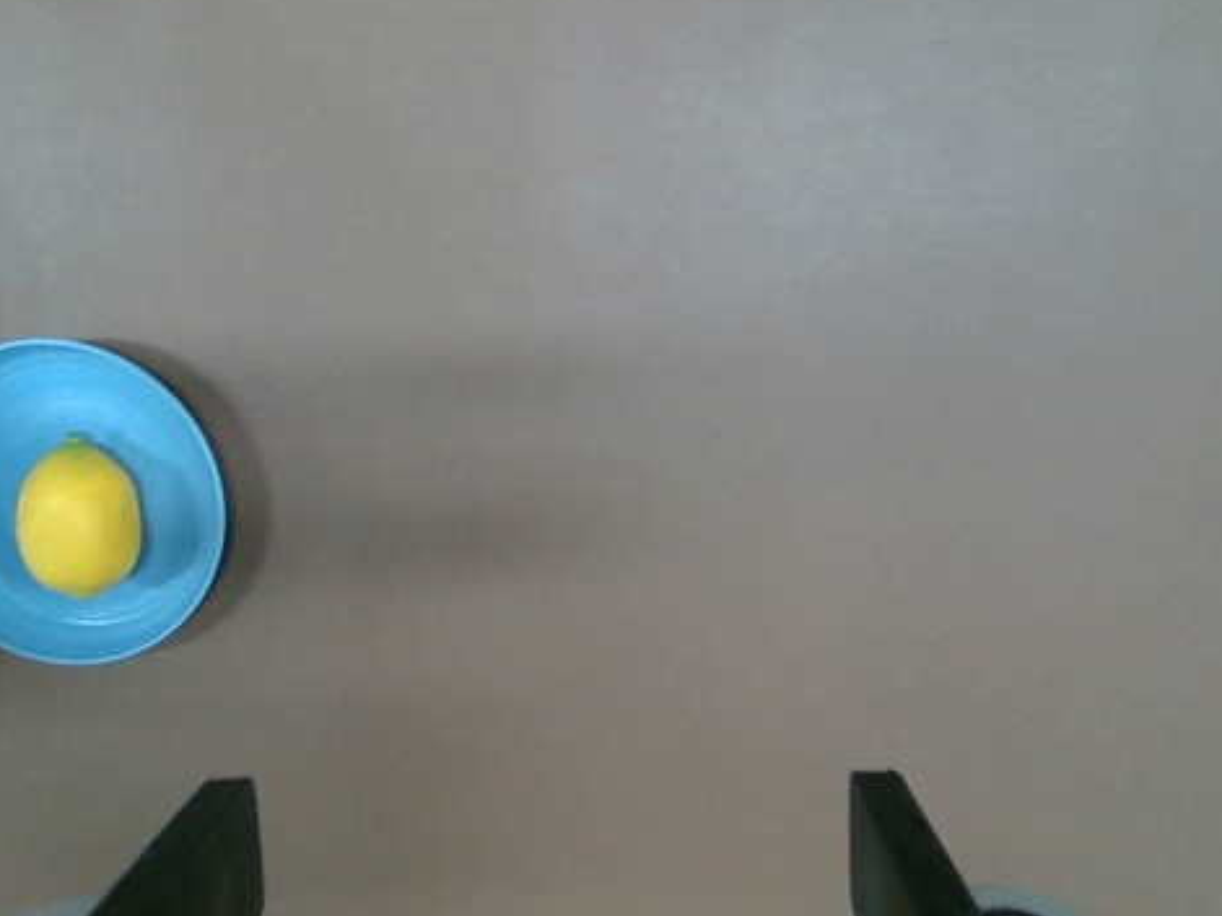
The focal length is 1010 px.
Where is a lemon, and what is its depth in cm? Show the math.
Pixel: (79, 496)
Endpoints: (38, 463), (120, 580)
Span in pixels = √((120 − 38)² + (580 − 463)²) = 143 px
Real span ≈ 7.8 cm
Distance from the camera = focal length × real span ÷ span in pixels = 1010 × 7.8 ÷ 143 = 55.1 cm
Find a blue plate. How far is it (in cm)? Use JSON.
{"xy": [9, 403], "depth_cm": 58.6}
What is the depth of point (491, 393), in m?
0.59
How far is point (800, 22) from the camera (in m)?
0.55
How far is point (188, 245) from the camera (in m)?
0.58
